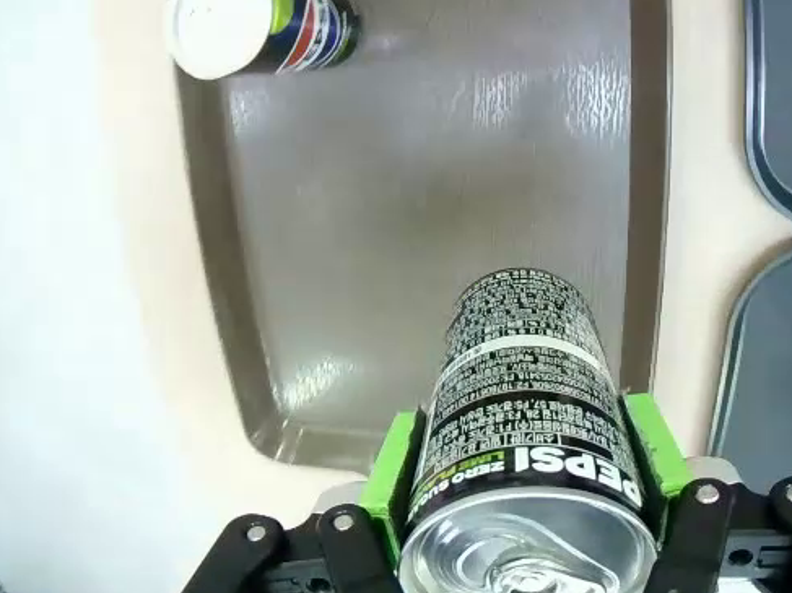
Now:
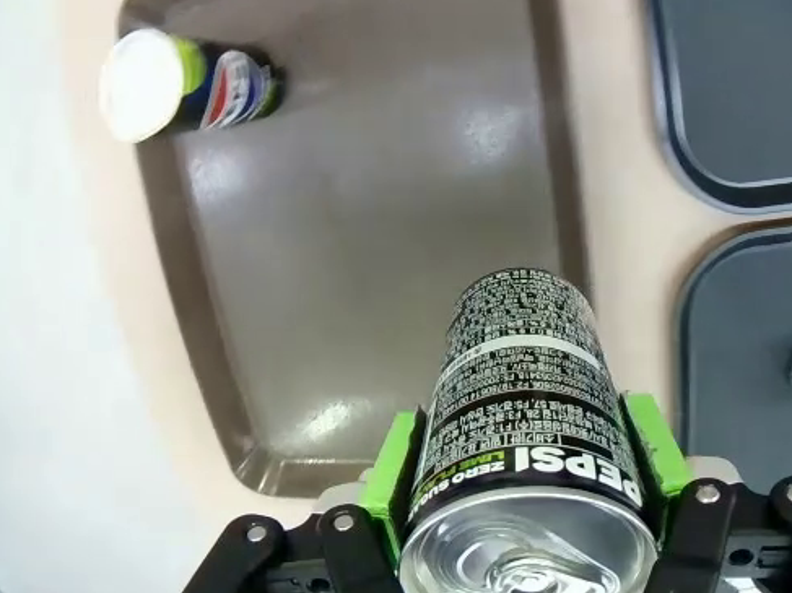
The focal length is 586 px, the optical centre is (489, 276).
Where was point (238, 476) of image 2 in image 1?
[252, 443]
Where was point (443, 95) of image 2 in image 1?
[528, 67]
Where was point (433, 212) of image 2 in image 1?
[501, 186]
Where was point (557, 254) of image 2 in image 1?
[626, 243]
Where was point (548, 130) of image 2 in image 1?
[632, 118]
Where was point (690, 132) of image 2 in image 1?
[767, 138]
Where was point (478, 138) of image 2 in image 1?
[558, 118]
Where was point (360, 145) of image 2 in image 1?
[432, 108]
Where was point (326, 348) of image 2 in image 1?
[364, 316]
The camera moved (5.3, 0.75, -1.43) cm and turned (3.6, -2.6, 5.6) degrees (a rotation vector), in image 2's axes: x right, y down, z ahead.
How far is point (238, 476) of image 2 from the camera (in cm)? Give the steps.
In image 1: (252, 443)
Lens distortion: too large to triangulate
Estimated depth ≈ 42.1 cm
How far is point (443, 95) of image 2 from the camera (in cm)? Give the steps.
In image 1: (528, 67)
Lens distortion: too large to triangulate
Estimated depth ≈ 33.4 cm
